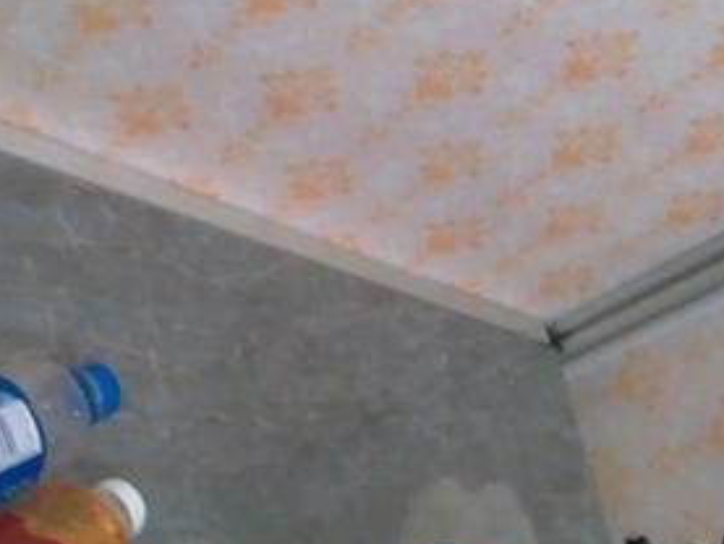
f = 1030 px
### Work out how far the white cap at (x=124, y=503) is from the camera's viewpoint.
49 centimetres.

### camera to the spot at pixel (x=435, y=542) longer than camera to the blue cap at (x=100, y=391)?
Yes.

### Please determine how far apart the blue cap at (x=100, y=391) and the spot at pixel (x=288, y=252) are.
25 centimetres.

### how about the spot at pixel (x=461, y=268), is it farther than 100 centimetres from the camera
No.

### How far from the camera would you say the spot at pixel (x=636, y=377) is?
94 centimetres.

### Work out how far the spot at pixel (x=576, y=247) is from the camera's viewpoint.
87 centimetres.

